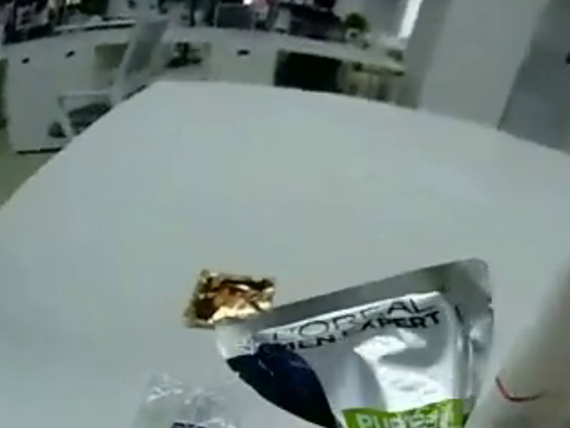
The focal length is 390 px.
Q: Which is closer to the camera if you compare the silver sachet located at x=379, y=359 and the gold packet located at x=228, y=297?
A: The silver sachet
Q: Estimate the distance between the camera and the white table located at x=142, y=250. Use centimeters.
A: 34.3 cm
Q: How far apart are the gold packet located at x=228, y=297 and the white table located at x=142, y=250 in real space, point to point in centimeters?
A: 10.5 cm
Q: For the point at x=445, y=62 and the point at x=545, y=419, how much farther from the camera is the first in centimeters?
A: 219.4 cm
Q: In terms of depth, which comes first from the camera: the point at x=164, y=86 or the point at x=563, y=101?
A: The point at x=164, y=86
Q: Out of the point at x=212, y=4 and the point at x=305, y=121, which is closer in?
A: The point at x=305, y=121
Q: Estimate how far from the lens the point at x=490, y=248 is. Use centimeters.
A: 40.9 cm
